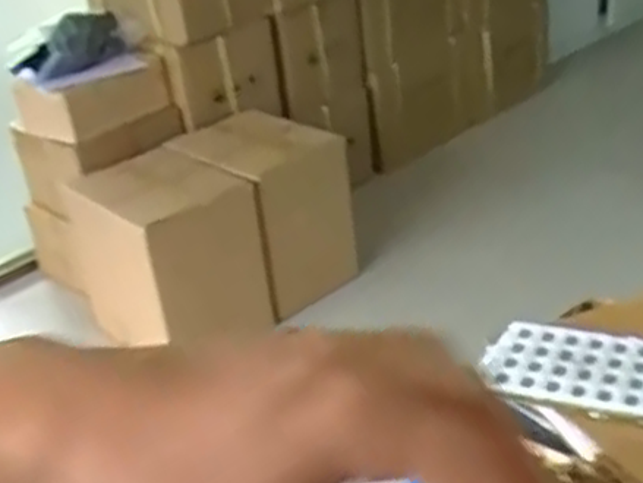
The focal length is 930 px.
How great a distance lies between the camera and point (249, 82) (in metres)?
2.466

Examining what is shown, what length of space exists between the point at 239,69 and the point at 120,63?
307mm

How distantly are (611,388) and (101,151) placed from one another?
190.7 cm

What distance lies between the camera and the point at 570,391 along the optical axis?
70.3 centimetres

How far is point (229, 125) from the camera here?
7.711 feet

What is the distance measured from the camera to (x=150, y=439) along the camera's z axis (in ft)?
0.818

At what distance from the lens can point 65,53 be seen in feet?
6.955

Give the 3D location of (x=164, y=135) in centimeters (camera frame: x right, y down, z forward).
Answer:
(-40.3, -27.3, 244.7)

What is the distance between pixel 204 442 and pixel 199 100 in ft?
7.226

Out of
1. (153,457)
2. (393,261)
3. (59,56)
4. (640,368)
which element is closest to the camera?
(153,457)

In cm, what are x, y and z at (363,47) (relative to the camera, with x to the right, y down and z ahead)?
(12.7, -57.5, 279.1)

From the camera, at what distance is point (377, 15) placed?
2.764 meters

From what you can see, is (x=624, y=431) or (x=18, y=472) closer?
(x=18, y=472)

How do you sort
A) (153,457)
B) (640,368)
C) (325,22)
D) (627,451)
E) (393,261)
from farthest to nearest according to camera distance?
(393,261)
(325,22)
(640,368)
(627,451)
(153,457)

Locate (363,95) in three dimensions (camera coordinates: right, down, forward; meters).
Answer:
(0.133, -0.452, 2.917)

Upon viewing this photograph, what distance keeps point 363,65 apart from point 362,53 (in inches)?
2.11

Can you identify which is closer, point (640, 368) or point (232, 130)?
point (640, 368)

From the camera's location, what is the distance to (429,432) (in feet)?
0.875

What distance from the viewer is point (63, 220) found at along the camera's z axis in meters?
2.419

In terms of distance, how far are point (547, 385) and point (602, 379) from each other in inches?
1.72

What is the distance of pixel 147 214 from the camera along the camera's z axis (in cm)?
208.0

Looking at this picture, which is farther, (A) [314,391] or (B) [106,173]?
(B) [106,173]

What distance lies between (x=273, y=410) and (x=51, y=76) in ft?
6.811
